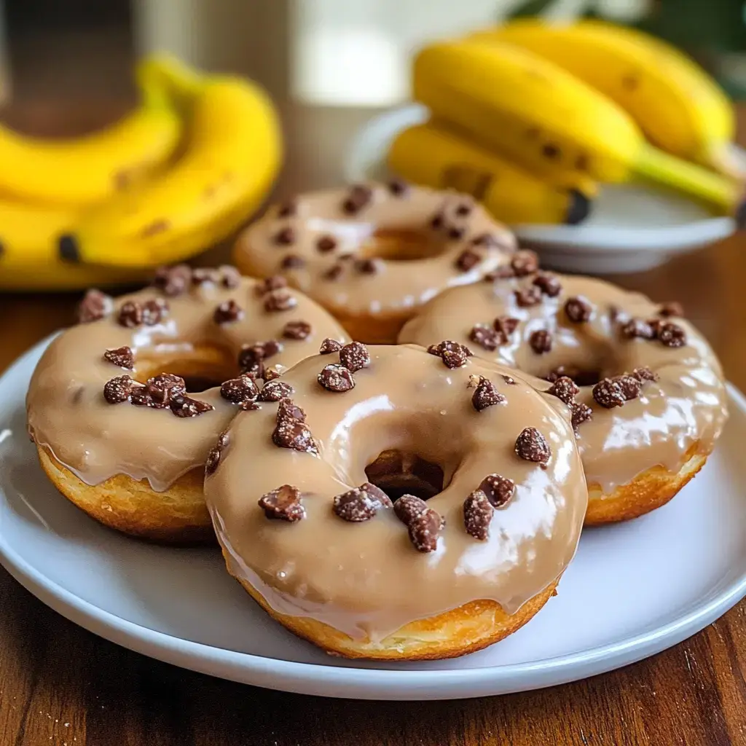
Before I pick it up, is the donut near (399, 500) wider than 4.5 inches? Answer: no
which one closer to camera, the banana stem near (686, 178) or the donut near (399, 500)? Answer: donut
